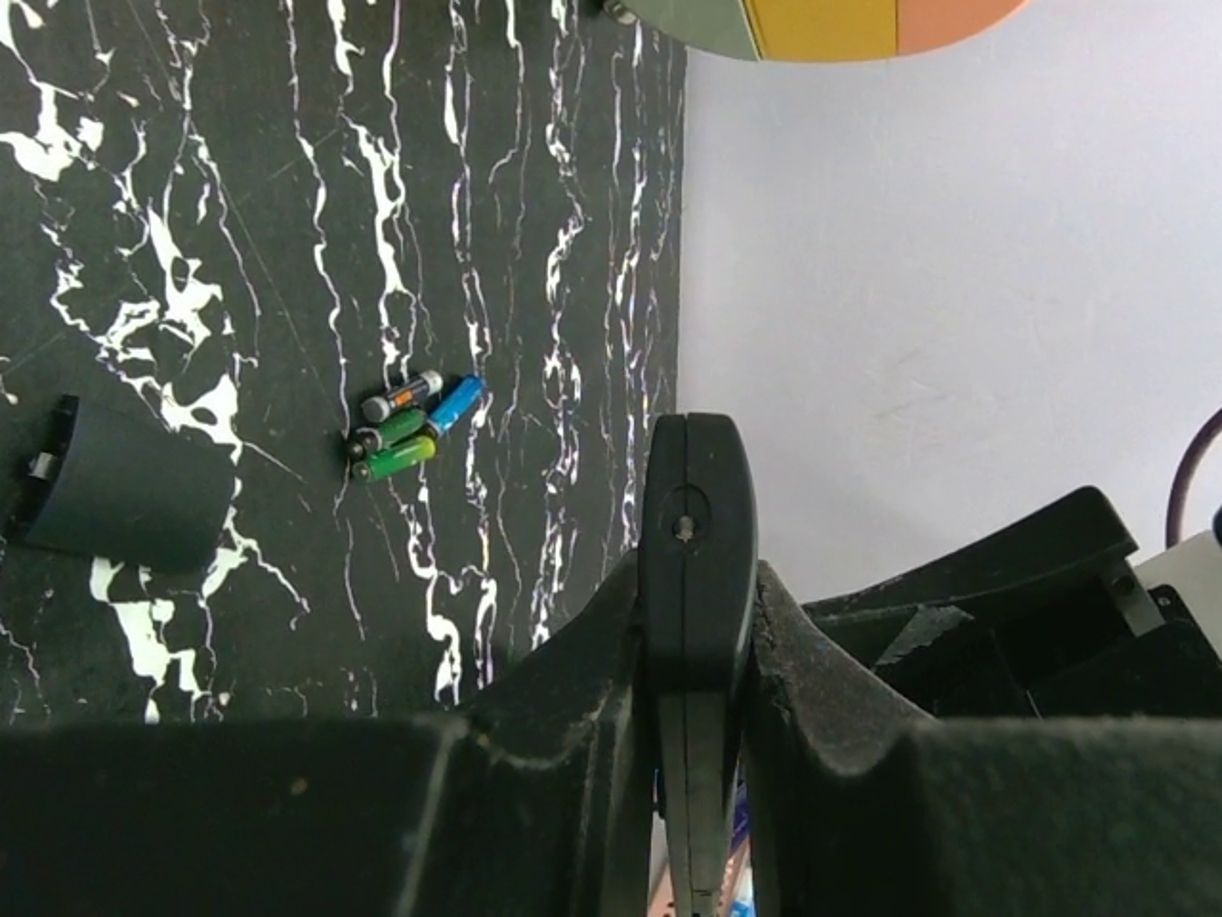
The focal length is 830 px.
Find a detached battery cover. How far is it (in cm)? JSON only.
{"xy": [128, 486], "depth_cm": 22.2}
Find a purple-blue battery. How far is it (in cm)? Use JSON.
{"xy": [455, 405], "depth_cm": 37.1}
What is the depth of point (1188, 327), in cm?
66.7
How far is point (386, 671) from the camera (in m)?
0.36
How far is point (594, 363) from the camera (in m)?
0.55
